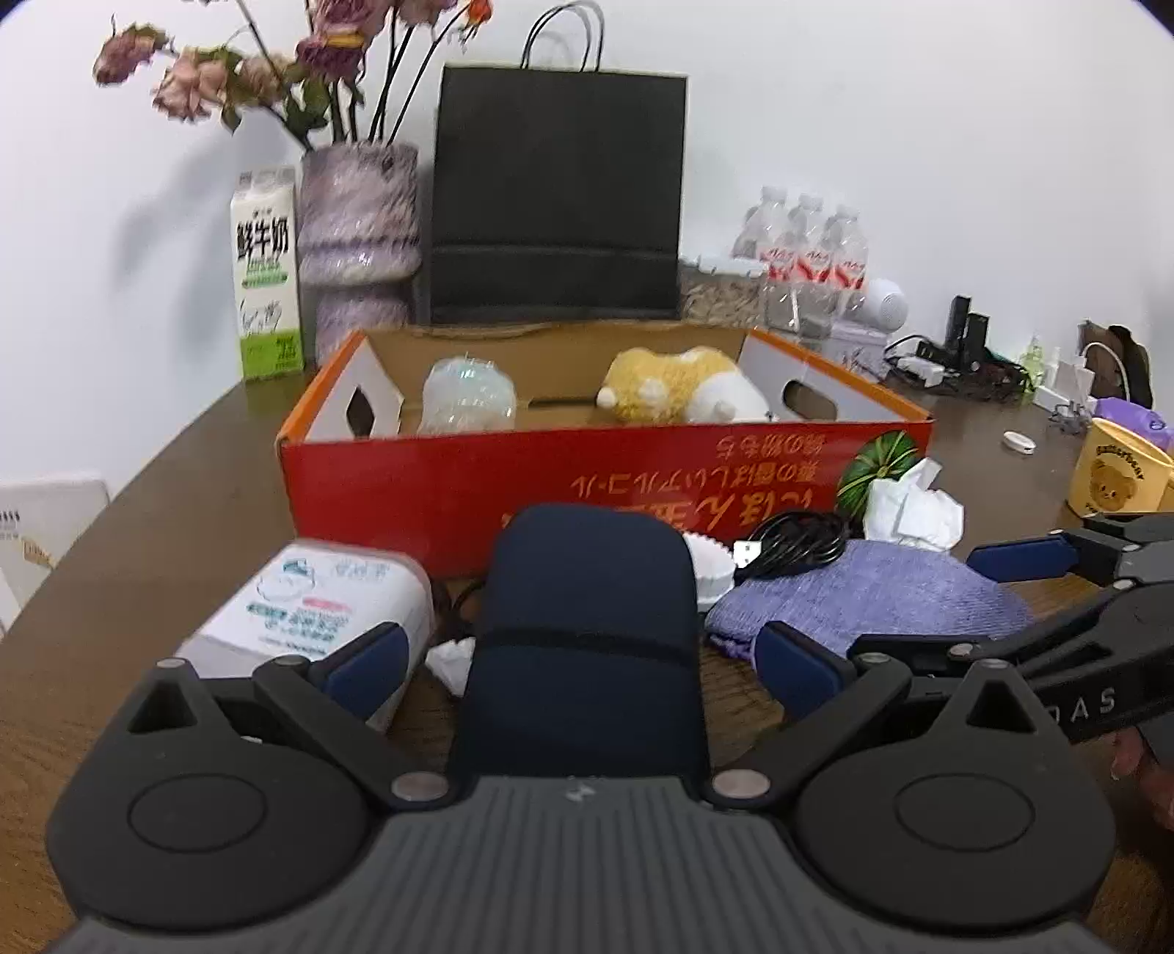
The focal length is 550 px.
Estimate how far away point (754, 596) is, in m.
0.22
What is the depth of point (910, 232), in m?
0.66
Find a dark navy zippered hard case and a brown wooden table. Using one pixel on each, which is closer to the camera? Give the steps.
Dark navy zippered hard case: at (588, 624), depth ≈ 15.8 cm
Brown wooden table: at (184, 529), depth ≈ 25.6 cm
Comparison: 15.8 < 25.6
Closer: dark navy zippered hard case
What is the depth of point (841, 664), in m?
0.10
